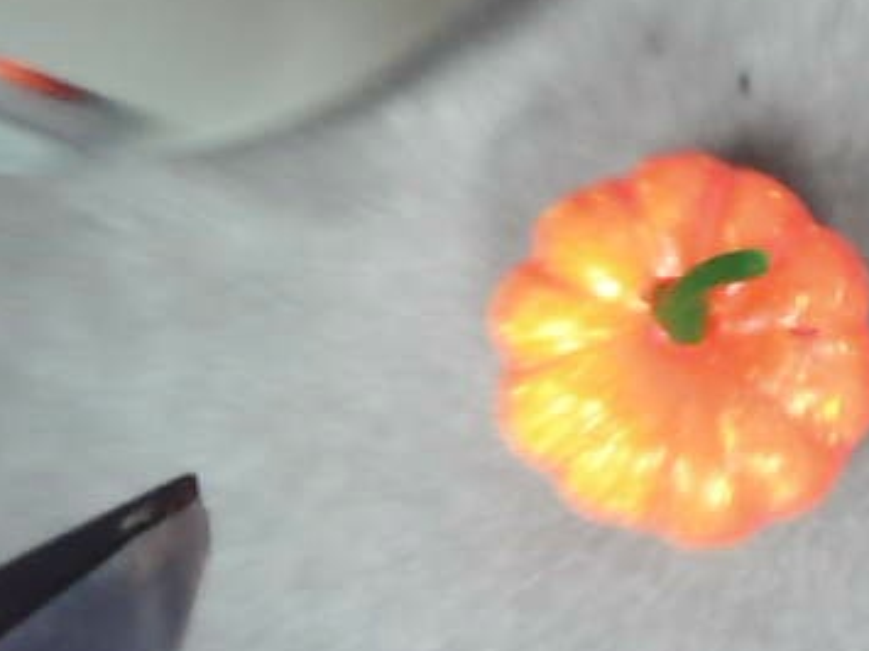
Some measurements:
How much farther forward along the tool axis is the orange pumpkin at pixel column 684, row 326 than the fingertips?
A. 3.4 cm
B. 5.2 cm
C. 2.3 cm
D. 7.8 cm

D

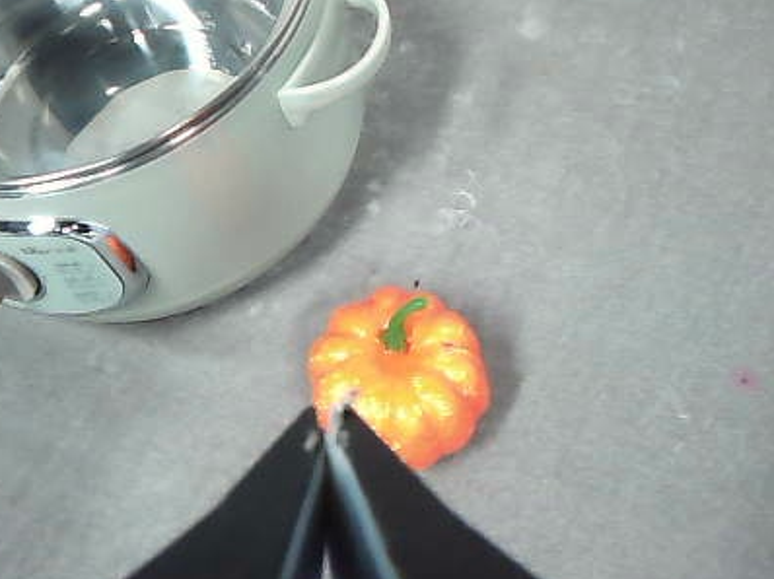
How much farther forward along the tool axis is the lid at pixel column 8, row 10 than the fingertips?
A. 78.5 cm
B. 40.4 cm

B

